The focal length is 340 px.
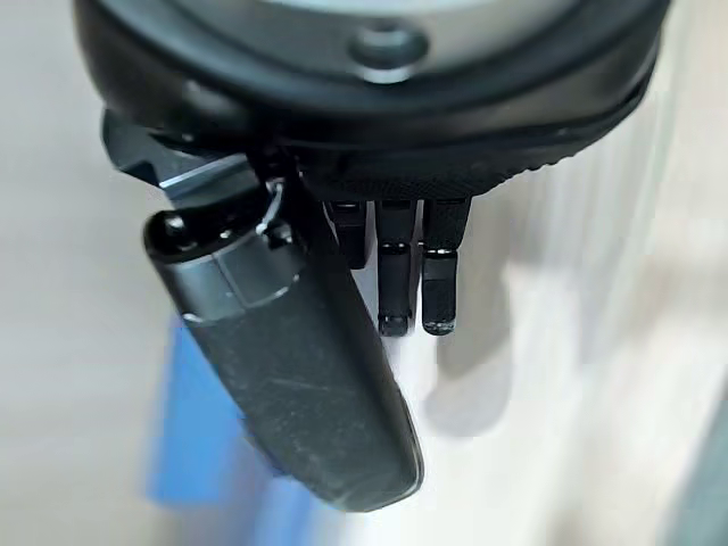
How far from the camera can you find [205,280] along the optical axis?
56 mm

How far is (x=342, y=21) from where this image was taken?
0.042 m

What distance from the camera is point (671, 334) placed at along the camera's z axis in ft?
0.375

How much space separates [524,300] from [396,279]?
5.2cm

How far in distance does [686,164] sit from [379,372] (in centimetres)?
11.8

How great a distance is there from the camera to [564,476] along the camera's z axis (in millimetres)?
136

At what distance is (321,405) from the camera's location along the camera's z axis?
0.232 feet

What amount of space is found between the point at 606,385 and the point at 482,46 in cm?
12.9

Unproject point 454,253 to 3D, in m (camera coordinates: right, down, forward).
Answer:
(0.034, -0.012, 0.127)

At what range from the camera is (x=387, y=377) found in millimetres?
77

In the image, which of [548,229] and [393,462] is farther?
[548,229]

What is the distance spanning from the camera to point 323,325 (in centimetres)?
6.3

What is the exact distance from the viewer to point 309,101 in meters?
0.045

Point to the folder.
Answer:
(188, 444)

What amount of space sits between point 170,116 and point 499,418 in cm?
15.4

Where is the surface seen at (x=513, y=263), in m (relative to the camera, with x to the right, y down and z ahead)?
(0.060, -0.009, 0.138)

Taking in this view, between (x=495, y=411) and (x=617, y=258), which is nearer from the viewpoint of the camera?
(x=617, y=258)
